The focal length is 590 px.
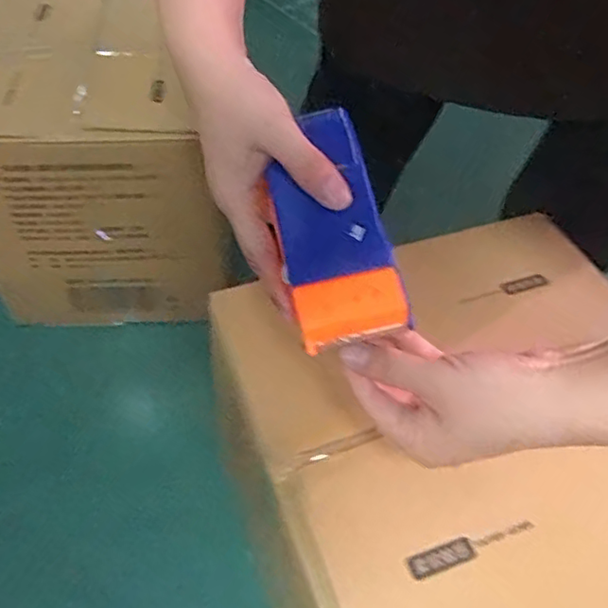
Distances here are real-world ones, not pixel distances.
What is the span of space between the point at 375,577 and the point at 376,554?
0.01m

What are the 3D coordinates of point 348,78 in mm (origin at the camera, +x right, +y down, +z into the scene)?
(41, -215, 555)

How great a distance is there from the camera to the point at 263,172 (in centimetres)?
33.0

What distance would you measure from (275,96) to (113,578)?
0.66 meters

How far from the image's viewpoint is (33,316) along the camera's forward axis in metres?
0.83

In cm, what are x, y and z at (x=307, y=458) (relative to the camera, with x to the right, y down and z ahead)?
(0.1, 11.1, 42.9)

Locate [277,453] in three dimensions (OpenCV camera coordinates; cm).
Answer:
(-2.1, 10.8, 43.0)

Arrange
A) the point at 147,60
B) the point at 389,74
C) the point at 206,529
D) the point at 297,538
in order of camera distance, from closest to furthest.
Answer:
the point at 297,538
the point at 389,74
the point at 147,60
the point at 206,529

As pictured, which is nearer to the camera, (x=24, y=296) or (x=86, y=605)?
(x=86, y=605)

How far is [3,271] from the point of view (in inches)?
29.74

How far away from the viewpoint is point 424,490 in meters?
0.42

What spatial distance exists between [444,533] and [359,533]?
56 millimetres

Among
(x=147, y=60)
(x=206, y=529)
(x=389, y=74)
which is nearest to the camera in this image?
(x=389, y=74)

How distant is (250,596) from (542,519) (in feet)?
1.49

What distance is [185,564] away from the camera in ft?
2.48

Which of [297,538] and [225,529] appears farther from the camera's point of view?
[225,529]

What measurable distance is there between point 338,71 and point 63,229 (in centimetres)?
39.8

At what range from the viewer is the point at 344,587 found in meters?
0.38

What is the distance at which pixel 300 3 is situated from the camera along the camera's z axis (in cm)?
51.2

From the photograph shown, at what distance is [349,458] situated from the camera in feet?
1.40

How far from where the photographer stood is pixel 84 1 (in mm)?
778

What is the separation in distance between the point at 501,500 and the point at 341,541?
11.5 centimetres
